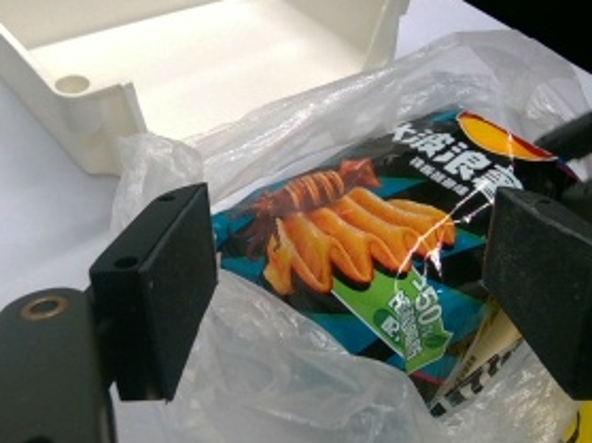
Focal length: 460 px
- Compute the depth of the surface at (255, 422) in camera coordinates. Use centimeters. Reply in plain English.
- The estimated depth of the surface at (255, 422) from the camera is 21.1 centimeters.
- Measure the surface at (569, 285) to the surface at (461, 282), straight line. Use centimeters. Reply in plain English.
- From the surface at (569, 285) to the surface at (461, 282) it is 12.1 centimeters.
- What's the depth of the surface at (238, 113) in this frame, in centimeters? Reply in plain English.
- The surface at (238, 113) has a depth from the camera of 36.5 centimeters.
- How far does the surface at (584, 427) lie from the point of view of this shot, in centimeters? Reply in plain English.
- In camera coordinates, the surface at (584, 427) has a depth of 21.6 centimeters.
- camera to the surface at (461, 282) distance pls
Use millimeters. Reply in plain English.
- From the viewpoint of this photo, the surface at (461, 282) is 195 millimeters away.
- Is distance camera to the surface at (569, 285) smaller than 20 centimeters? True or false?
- true
